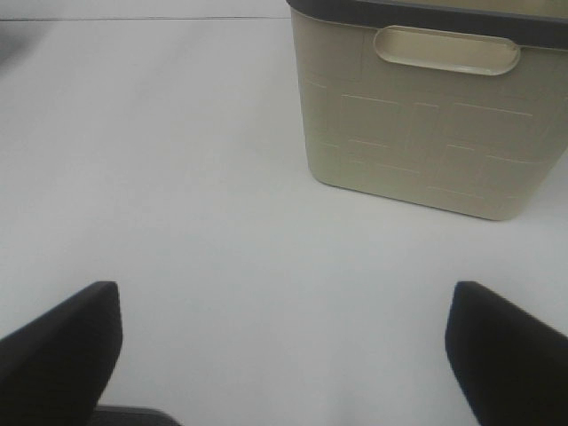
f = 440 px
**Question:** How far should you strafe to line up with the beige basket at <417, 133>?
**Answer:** 11.5 centimetres to the right or so.

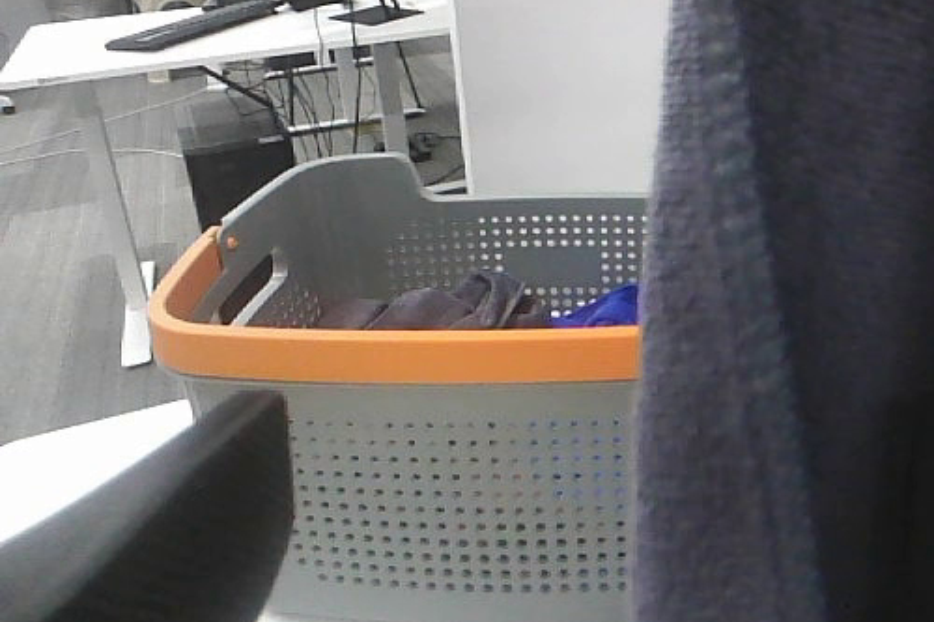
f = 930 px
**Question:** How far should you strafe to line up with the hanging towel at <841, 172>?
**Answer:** 2.5 centimetres to the right or so.

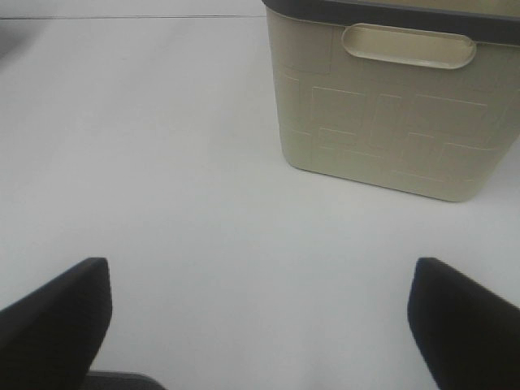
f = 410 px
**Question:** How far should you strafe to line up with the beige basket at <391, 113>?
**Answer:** 11.8 centimetres to the right or so.

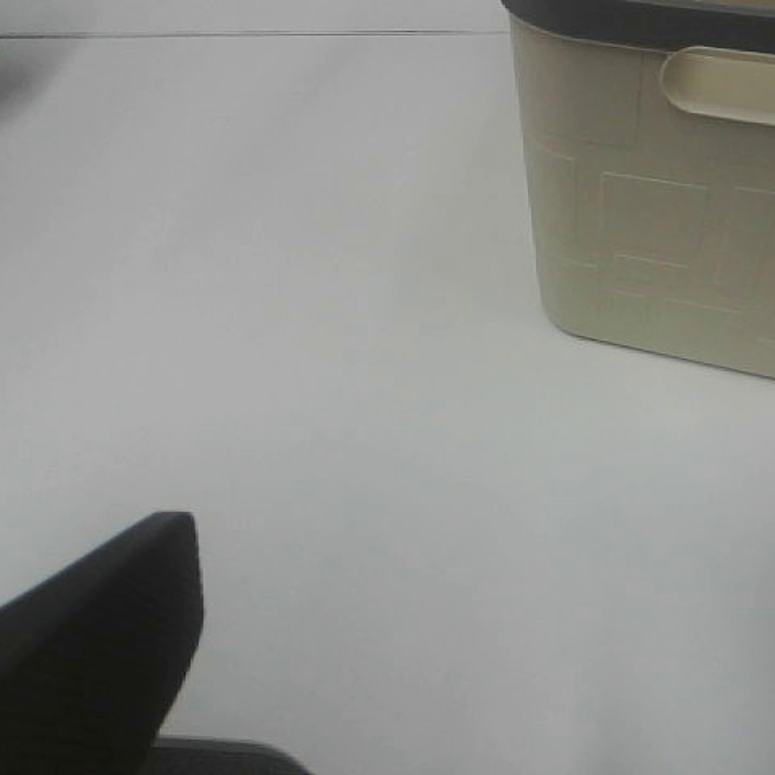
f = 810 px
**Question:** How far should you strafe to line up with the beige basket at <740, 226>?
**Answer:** 11.2 centimetres to the right or so.

